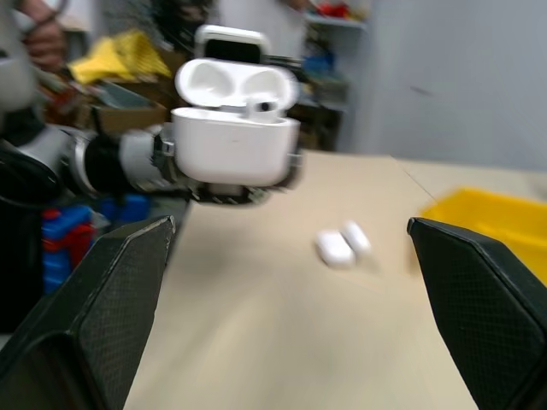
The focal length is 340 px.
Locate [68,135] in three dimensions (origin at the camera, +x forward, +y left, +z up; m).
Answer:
(0.320, 0.192, 0.066)

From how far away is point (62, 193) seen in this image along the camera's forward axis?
0.316m

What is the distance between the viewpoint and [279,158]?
0.151 m

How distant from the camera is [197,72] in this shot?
0.148 metres

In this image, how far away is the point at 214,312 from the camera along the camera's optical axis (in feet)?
0.960

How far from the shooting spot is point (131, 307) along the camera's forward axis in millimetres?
70

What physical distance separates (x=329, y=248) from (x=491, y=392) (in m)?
0.313

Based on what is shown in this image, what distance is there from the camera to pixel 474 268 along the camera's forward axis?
0.229 ft

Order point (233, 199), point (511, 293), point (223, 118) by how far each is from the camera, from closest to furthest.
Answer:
point (511, 293), point (223, 118), point (233, 199)

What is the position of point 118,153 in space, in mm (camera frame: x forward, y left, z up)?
(316, 142, 48)

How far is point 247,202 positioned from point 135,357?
18.7cm

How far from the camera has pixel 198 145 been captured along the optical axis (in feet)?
0.476

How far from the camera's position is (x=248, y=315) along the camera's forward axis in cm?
29.3

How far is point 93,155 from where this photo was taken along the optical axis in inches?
12.42

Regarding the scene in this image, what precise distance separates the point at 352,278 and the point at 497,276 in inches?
11.81

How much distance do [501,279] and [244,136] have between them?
10.7 centimetres

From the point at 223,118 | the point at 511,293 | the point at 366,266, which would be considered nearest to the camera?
the point at 511,293

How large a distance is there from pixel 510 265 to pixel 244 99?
0.386 feet

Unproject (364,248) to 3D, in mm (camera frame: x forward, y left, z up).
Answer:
(366, -105, -49)

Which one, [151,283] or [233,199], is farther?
[233,199]

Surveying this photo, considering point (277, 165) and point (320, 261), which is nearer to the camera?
point (277, 165)

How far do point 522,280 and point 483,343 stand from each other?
15 millimetres

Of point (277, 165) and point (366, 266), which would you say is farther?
point (366, 266)
